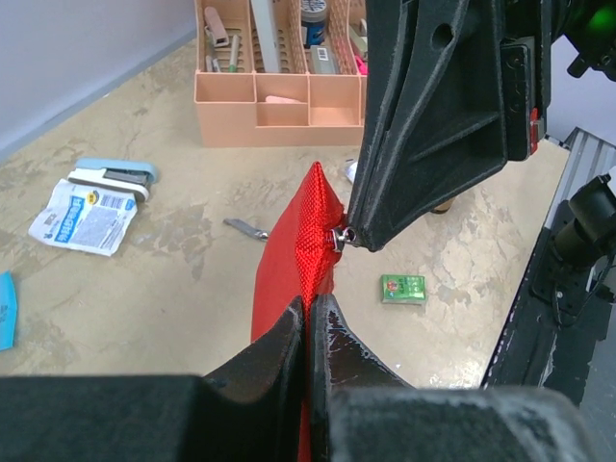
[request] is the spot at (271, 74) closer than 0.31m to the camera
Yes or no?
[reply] no
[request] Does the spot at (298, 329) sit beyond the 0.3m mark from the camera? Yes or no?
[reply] no
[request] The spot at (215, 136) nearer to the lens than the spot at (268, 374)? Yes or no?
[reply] no
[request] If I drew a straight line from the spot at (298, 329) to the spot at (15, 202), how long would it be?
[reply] About 0.598m, straight-line.
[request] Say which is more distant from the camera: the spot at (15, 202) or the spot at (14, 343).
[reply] The spot at (15, 202), I'd say.
